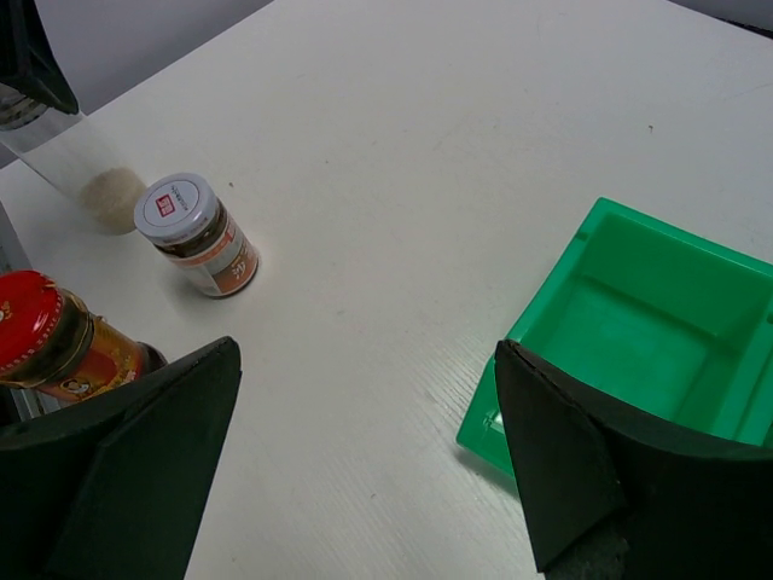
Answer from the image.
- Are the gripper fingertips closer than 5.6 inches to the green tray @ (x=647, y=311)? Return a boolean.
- False
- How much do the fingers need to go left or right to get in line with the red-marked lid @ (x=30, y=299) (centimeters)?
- About 20 centimeters left.
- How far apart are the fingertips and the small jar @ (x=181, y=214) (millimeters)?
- 253 millimeters in a straight line.
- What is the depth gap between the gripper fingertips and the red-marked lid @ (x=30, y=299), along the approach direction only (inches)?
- 4 inches forward.
